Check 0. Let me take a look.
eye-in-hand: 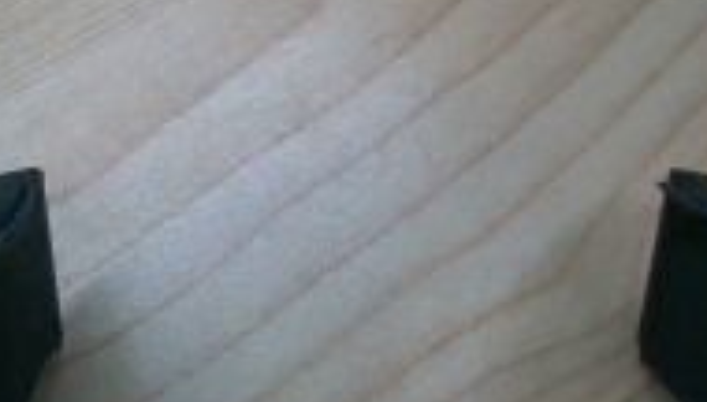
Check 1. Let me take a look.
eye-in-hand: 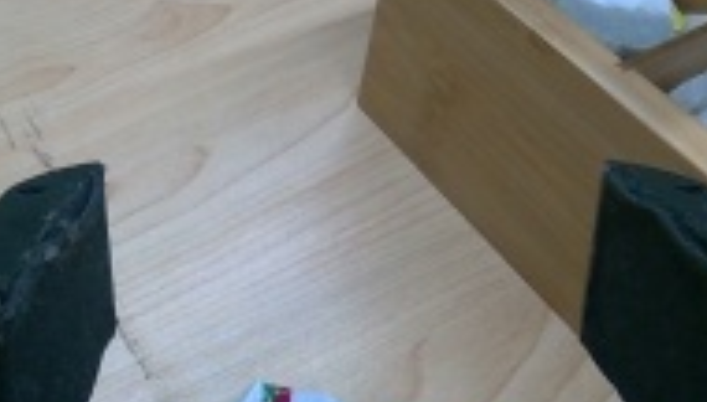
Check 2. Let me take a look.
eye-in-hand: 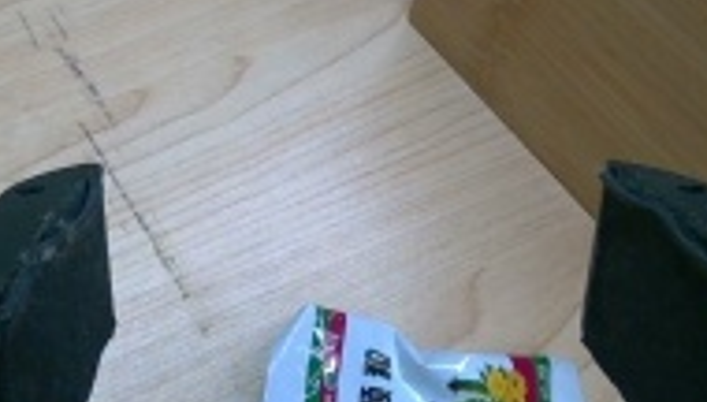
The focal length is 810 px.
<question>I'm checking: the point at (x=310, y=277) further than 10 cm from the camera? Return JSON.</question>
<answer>{"result": true}</answer>
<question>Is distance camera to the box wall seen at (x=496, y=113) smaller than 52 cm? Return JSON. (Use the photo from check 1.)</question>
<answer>{"result": true}</answer>
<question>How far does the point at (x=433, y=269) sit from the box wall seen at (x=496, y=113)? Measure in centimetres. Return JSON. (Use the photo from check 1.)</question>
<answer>{"result_cm": 5.1}</answer>
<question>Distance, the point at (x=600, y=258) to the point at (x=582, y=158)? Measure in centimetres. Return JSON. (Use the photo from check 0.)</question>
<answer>{"result_cm": 1.6}</answer>
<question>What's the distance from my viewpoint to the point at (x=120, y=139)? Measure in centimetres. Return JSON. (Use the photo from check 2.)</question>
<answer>{"result_cm": 22.2}</answer>
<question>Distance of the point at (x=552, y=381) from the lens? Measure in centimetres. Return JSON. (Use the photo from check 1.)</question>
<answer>{"result_cm": 22.9}</answer>
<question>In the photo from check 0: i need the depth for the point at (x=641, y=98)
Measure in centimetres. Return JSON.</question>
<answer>{"result_cm": 12.3}</answer>
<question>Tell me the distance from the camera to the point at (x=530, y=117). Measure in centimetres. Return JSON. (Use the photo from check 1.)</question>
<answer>{"result_cm": 22.1}</answer>
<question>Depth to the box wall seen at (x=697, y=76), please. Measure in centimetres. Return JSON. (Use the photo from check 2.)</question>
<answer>{"result_cm": 19.0}</answer>
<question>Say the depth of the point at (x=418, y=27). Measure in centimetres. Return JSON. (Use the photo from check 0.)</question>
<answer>{"result_cm": 12.6}</answer>
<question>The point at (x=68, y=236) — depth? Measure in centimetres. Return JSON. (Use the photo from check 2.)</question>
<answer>{"result_cm": 9.0}</answer>
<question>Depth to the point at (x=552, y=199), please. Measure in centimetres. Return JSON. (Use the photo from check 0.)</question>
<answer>{"result_cm": 11.4}</answer>
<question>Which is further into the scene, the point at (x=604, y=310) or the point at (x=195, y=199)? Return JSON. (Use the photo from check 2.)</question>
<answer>{"result": "point at (x=195, y=199)"}</answer>
